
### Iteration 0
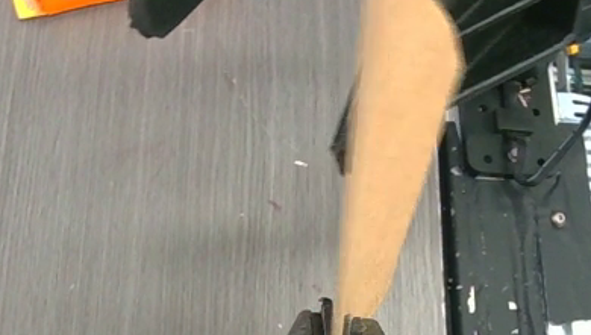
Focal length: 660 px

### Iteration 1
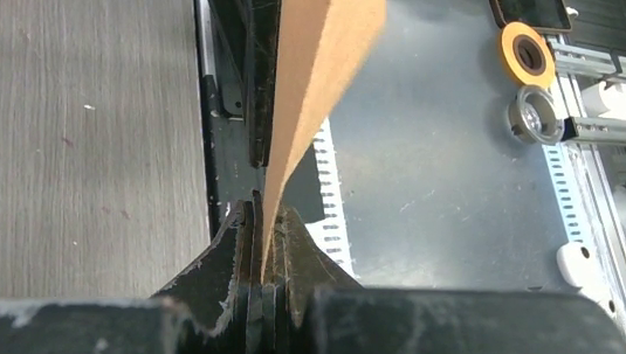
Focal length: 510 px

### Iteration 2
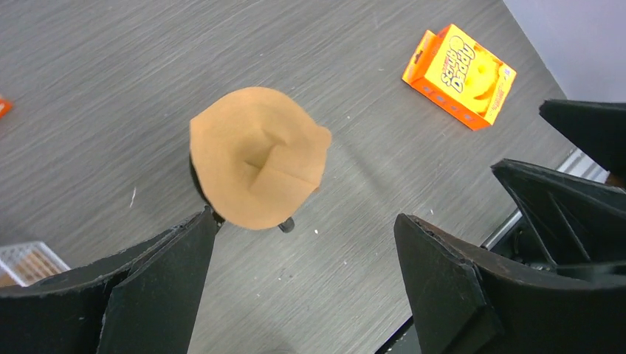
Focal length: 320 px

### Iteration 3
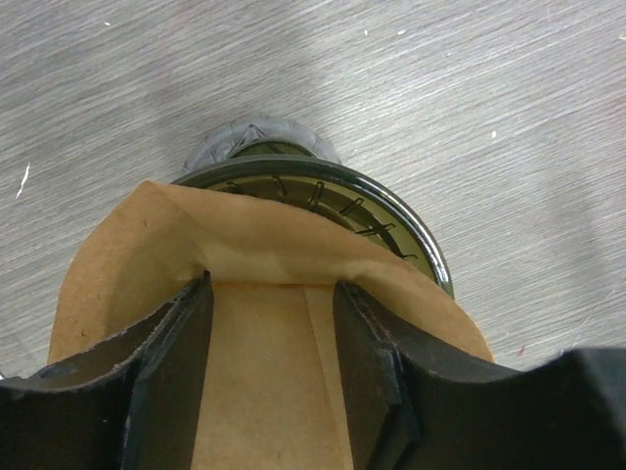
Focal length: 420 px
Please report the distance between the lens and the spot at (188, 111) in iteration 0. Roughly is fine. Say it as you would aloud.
Forty-six centimetres
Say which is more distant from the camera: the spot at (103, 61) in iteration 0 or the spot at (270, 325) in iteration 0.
The spot at (103, 61) in iteration 0
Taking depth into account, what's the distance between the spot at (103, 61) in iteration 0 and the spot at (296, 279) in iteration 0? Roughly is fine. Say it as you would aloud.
Twenty centimetres
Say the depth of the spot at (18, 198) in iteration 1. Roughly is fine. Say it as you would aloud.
Thirty-six centimetres
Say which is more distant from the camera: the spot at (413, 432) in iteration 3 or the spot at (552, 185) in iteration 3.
The spot at (552, 185) in iteration 3
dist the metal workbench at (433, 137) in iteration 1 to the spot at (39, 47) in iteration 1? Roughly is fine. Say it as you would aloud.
Forty-two centimetres
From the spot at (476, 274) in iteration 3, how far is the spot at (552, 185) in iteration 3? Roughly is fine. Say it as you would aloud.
Eight centimetres
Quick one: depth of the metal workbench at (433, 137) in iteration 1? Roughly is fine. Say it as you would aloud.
Fifty-nine centimetres
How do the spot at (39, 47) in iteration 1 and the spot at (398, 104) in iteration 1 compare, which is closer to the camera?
The spot at (39, 47) in iteration 1
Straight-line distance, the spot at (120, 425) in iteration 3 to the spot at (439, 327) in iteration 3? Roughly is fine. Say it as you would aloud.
Eight centimetres
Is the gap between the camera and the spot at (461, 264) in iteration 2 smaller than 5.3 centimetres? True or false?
False
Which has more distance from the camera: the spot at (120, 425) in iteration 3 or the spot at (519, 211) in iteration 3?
The spot at (519, 211) in iteration 3
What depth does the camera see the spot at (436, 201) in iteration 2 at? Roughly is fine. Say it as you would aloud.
Fifty centimetres
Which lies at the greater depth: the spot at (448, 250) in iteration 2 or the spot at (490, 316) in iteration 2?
The spot at (448, 250) in iteration 2
